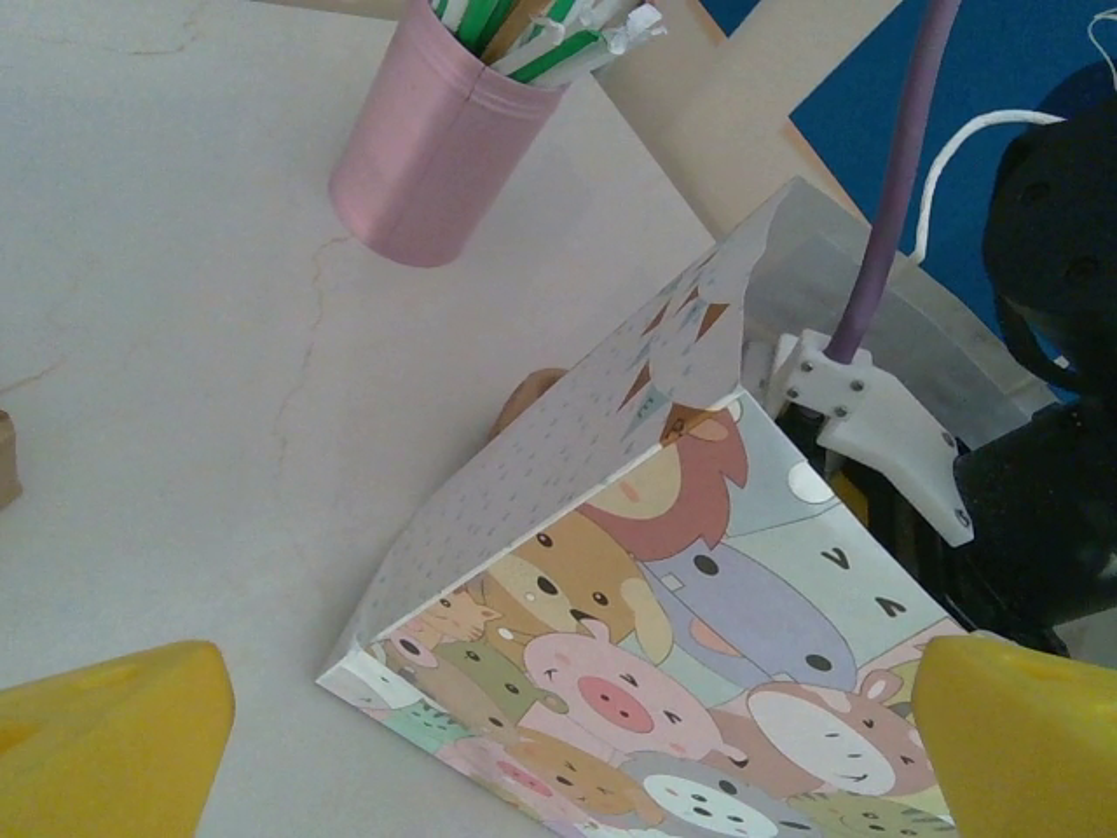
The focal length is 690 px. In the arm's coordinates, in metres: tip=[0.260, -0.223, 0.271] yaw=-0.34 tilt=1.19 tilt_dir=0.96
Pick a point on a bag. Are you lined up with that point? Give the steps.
Bag: pixel (698, 629)
Going straight down, the gripper lands: below the image
Error right in the image ≈ 0.066 m
Error up in the image ≈ 0.034 m
Image right, in the arm's axes = (cos(yaw), sin(yaw)) = (cos(-0.34), sin(-0.34)) = (0.943, -0.333)
Image up, in the arm's axes = (-sin(yaw), cos(yaw)) = (0.333, 0.943)
Move = error right · image right + error up · image up = 0.066 · (0.943, -0.333) + 0.034 · (0.333, 0.943) = (0.074, 0.010) m
Target = tip + move = (0.260, -0.223) + (0.074, 0.010) = (0.334, -0.213) m
Length of the move = √(0.074² + 0.010²) = 0.075 m
Lined up (within 0.02 m)? 0.075 ≥ 0.02, so no
